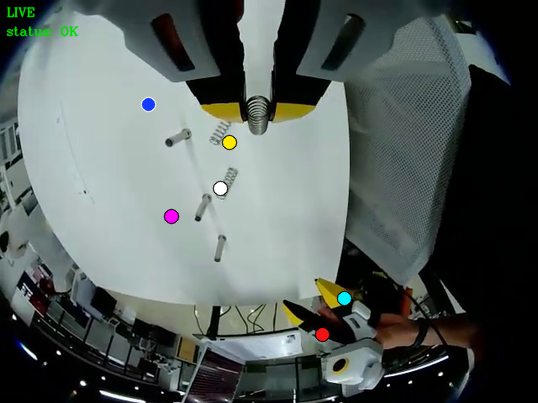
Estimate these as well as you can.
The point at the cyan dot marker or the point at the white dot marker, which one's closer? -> Of the point at the cyan dot marker and the point at the white dot marker, the one nearer the lens is the point at the cyan dot marker.
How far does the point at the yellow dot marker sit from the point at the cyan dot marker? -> Taking depth into account, the point at the cyan dot marker and the point at the yellow dot marker are 0.259 metres apart.
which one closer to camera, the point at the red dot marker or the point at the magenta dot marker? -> In the comparison between the point at the red dot marker and the point at the magenta dot marker, the closer to the camera is the point at the red dot marker.
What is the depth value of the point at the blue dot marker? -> Relative to the camera, the point at the blue dot marker sits at a depth of 0.205 metres.
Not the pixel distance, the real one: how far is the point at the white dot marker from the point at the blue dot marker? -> The vector from the point at the white dot marker to the point at the blue dot marker has a length of 0.185 metres.
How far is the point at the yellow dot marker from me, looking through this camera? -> The estimated depth of the point at the yellow dot marker from the camera is 0.245 metres.
